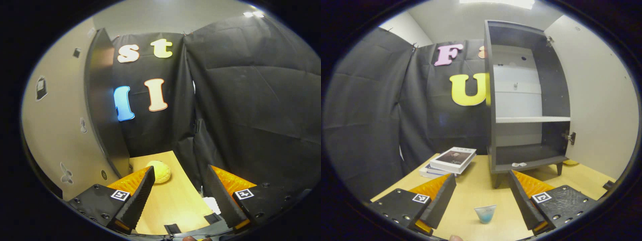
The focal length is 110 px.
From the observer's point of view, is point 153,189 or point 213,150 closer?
point 153,189

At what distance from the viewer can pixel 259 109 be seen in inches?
14.63

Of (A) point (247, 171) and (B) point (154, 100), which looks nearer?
(A) point (247, 171)

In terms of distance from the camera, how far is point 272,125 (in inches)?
12.06

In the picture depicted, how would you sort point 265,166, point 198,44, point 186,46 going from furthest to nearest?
point 186,46, point 198,44, point 265,166

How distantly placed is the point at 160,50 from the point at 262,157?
1264mm

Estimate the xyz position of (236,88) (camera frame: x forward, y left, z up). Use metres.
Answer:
(0.477, -0.427, 0.220)

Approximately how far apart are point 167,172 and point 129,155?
283 mm

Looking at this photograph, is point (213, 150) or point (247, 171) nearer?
point (247, 171)

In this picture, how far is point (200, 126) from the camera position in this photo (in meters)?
0.870

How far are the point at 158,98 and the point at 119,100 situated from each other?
1.099 feet

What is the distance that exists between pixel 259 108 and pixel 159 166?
66.8 centimetres

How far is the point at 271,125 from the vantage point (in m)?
0.310

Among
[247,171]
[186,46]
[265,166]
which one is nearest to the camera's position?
[265,166]

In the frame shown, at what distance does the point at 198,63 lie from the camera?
0.723 metres

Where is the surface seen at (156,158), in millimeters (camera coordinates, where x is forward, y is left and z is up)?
(802, 42, -345)

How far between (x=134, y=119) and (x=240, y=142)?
2.664 feet

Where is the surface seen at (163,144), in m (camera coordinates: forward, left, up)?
(1.008, -0.026, -0.260)

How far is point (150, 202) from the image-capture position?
391mm

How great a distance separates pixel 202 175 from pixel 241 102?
2.754 ft

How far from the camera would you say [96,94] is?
1.126 feet

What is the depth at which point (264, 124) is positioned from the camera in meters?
0.351

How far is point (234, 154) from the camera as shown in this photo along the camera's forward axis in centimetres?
55.5
